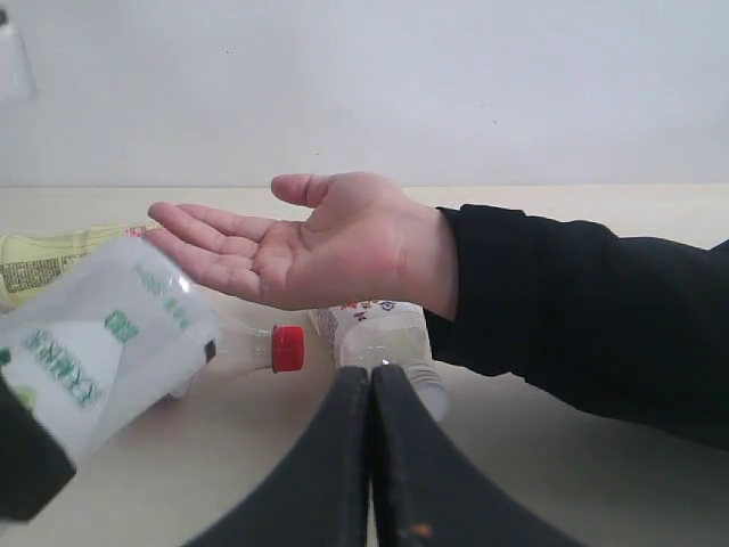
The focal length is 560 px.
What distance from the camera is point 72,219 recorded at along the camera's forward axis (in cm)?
64.4

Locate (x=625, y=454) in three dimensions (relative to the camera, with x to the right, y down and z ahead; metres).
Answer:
(0.161, 0.124, 0.347)

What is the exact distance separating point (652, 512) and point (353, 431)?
300mm

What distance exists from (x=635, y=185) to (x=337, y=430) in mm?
679

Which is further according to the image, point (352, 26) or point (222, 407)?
point (352, 26)

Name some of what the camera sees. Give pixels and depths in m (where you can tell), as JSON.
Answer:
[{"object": "red cap", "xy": [286, 349], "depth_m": 0.361}, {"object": "dark sleeve", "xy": [570, 308], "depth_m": 0.253}, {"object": "clear white-capped bottle", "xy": [383, 337]}]

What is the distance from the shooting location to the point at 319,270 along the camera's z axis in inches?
10.25

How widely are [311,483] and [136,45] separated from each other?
2.096ft

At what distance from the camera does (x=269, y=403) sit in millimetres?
390

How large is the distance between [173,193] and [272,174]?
0.124m

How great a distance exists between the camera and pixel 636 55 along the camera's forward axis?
1.933ft

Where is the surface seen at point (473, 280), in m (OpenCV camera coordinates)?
(0.051, 0.014, 0.258)

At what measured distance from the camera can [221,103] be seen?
25.31 inches

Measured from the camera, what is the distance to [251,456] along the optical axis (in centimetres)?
35.3

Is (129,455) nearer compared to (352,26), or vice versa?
(129,455)

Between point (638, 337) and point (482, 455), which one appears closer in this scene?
point (638, 337)

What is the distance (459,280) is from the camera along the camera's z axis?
0.258m

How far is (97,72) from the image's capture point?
63.1 cm
